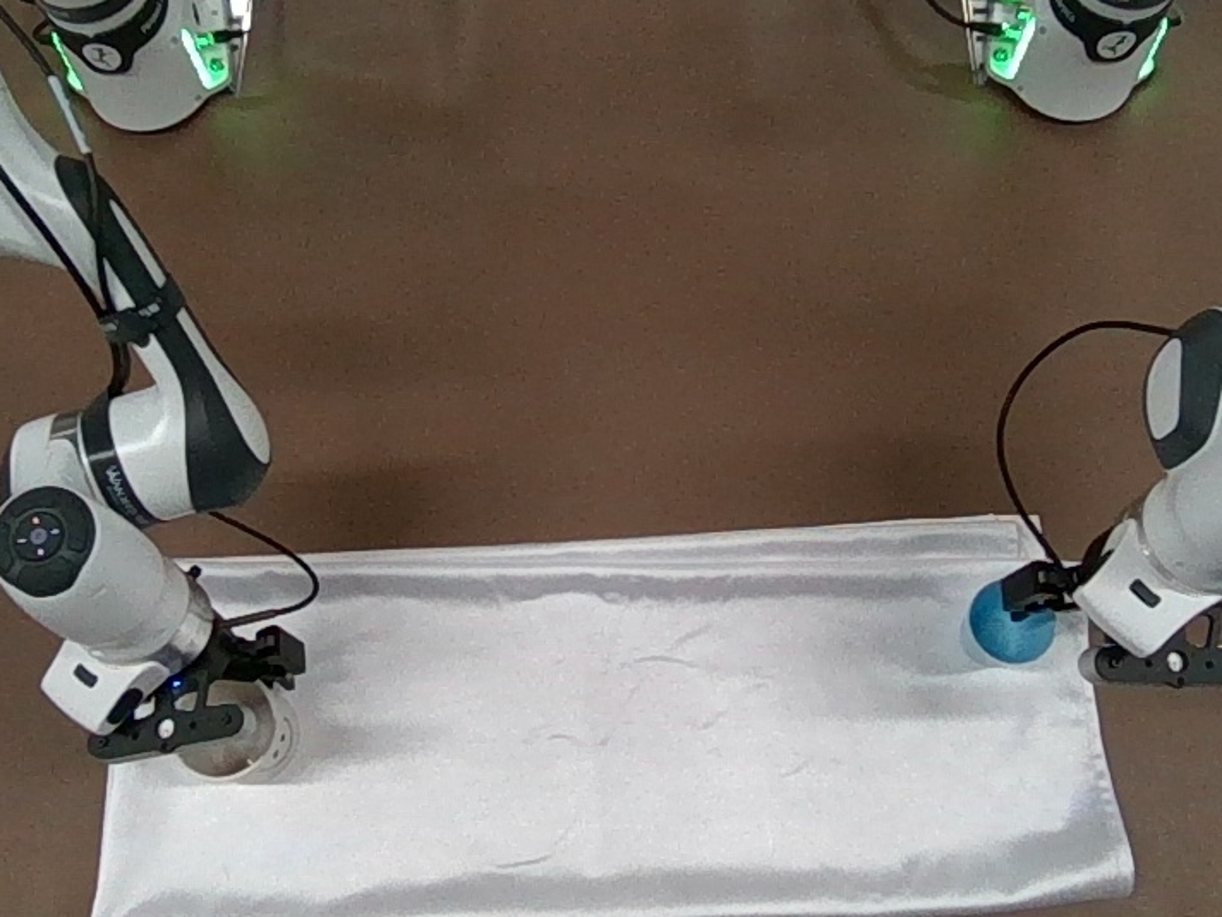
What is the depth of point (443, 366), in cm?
117.1
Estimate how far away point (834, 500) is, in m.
1.111
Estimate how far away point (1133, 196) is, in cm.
121.7
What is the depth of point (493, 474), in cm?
112.5
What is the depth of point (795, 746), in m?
1.025
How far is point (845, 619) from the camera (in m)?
1.064
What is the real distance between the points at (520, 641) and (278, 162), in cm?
61.2
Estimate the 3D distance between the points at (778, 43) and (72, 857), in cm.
110.9
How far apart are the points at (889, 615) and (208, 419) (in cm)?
63.6
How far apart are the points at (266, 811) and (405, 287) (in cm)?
54.5
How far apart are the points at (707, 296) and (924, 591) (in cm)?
37.5
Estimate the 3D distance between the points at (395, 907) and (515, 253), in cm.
65.9
